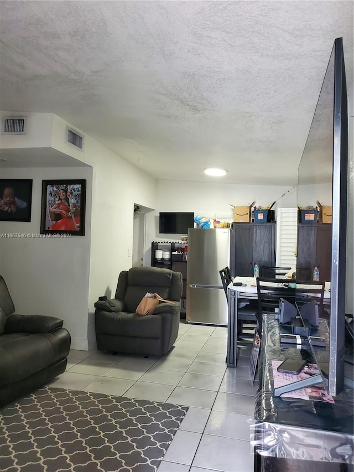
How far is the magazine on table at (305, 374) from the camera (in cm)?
128.6
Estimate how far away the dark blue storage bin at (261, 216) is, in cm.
619.5
